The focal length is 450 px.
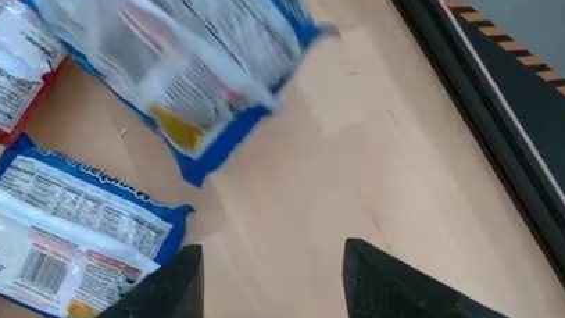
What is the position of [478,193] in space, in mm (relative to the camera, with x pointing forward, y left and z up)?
(356, -145, -27)

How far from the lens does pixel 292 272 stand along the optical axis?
328 mm

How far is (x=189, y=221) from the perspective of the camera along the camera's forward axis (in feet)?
1.08

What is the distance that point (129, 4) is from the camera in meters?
0.21

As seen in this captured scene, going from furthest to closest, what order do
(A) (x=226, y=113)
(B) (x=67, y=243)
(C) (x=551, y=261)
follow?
(C) (x=551, y=261) → (B) (x=67, y=243) → (A) (x=226, y=113)

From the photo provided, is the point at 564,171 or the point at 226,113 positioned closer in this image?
the point at 226,113

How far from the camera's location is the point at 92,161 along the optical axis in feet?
1.08

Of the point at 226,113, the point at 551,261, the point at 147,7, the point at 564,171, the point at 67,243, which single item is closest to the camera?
the point at 147,7

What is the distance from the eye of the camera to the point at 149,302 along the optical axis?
7.1 centimetres

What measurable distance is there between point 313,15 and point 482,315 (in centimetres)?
33.4

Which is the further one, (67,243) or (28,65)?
(28,65)

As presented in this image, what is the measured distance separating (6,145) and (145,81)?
0.15 m

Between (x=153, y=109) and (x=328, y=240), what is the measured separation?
0.17 meters

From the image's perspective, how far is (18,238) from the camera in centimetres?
27.9

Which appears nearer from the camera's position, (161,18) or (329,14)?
(161,18)

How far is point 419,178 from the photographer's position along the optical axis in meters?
0.35

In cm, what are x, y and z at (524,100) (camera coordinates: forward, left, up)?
(129.1, -63.6, 15.1)

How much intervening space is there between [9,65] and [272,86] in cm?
20.1

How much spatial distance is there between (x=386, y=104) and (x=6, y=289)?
0.31m

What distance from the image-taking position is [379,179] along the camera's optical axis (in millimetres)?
351

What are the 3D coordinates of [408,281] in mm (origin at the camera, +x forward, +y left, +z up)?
(84, -23, -23)

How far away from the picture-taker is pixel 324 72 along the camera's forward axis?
1.201 ft

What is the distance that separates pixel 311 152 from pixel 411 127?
8.0 centimetres
